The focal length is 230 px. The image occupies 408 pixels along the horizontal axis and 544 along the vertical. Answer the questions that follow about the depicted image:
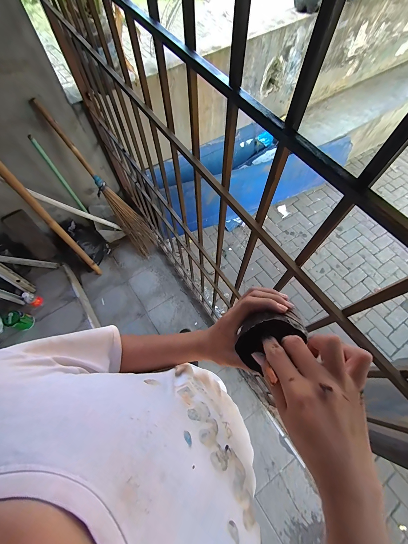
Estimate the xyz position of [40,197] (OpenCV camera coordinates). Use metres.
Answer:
(-0.832, -0.378, 1.181)

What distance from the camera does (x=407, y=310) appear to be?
184.6 cm

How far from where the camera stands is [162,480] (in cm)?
21.2

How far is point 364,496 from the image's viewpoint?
21.4 cm

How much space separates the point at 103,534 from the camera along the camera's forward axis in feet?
0.537

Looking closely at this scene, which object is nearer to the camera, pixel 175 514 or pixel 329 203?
pixel 175 514

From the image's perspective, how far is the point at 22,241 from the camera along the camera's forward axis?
141.2 cm

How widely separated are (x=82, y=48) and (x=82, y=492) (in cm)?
127.2

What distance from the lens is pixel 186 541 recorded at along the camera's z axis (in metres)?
0.191

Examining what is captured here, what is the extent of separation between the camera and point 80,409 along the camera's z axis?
227mm

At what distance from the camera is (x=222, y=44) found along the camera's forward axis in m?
1.353

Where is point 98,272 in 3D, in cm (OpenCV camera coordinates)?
(-74.7, 0.1, 163.6)

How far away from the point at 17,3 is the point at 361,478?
158.4cm

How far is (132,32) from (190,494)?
0.777 m

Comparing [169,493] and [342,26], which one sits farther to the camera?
[342,26]

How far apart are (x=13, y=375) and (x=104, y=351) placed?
0.195 meters

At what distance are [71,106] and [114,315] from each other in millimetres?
1193

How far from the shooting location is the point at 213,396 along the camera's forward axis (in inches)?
14.86

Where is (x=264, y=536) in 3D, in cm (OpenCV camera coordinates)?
(29.9, 129.7, 113.8)

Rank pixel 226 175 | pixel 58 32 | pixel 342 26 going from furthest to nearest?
pixel 342 26 > pixel 58 32 > pixel 226 175

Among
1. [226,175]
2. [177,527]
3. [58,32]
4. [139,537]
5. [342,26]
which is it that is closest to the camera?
[139,537]

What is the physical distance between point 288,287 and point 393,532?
1472 millimetres

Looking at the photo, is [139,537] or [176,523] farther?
[176,523]
